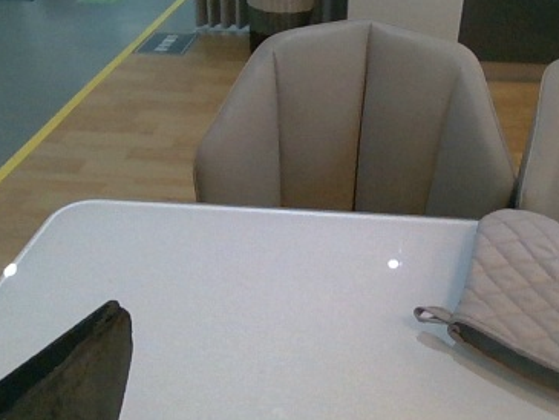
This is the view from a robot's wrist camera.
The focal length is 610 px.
> The spot at x=40, y=357 and the spot at x=285, y=150: distance? (in inches) Answer in JSON.
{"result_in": 34.9}
> Any idea how far the spot at x=305, y=106 is from the spot at x=8, y=279? (in inches) Answer in JSON.
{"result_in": 18.9}
> How far is the spot at x=235, y=140 from the spot at x=411, y=203? (in inches) Answer in JSON.
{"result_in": 11.4}
> distance from camera to the spot at x=397, y=32? (in inches) Answer in JSON.
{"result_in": 35.4}
> Would the spot at x=40, y=357 be more than 7 inches from the camera in this shot? Answer in JSON.
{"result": false}
